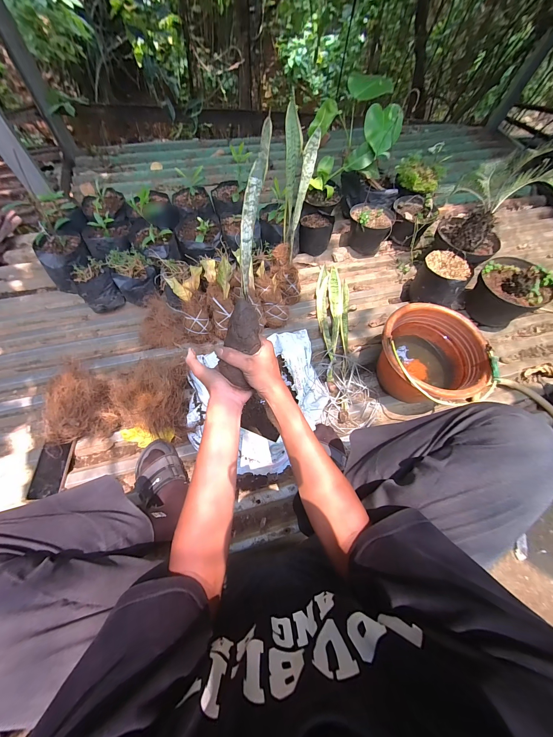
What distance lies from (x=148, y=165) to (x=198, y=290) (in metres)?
0.936

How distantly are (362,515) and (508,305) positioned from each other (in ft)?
2.911

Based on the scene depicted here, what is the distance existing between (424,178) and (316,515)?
129.8 cm

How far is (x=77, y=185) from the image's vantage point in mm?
1173

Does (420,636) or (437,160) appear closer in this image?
(420,636)

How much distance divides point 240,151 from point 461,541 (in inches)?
67.42

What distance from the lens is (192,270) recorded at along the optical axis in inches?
33.47

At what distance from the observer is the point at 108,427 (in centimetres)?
70.9

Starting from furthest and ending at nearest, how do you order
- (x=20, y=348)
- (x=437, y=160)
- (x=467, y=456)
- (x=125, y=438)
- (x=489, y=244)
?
(x=437, y=160), (x=489, y=244), (x=20, y=348), (x=125, y=438), (x=467, y=456)

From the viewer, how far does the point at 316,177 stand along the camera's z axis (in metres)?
1.002

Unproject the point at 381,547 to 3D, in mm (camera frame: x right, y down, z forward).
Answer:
(129, 219, 332)

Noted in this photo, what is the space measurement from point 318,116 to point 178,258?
69.5 cm

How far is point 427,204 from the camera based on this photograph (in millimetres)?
1075

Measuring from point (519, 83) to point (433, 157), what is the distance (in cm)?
120.7

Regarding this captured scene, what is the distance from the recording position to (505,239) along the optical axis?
1.269 meters

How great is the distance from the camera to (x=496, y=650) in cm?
19.0

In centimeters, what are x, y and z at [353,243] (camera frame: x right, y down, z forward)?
(31.0, -50.2, 108.8)

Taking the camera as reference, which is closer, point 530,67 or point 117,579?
point 117,579

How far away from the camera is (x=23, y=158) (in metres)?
0.868

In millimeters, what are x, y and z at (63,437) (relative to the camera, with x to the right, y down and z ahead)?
(-530, 171, 675)

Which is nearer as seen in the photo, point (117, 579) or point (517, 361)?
point (117, 579)

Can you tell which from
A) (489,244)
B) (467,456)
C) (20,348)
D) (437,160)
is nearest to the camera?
(467,456)

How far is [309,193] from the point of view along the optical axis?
1.057 meters
